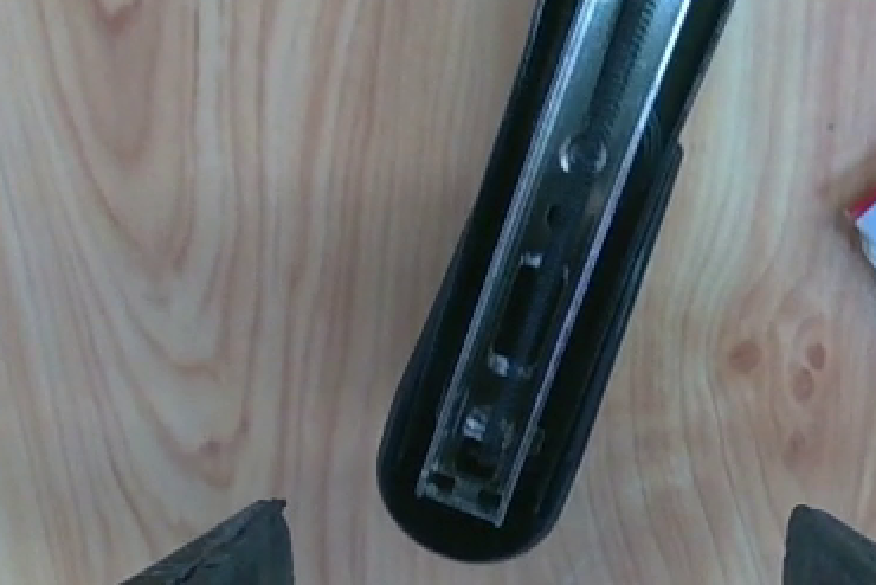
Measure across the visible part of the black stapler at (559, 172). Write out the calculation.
True size ≈ 2.4 cm
Opposite edges: (492, 148), (664, 209)
Apparent size = √((664 − 492)² + (209 − 148)²) = 182 px
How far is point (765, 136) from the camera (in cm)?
15.2
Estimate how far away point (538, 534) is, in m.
0.149
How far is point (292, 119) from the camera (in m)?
0.156
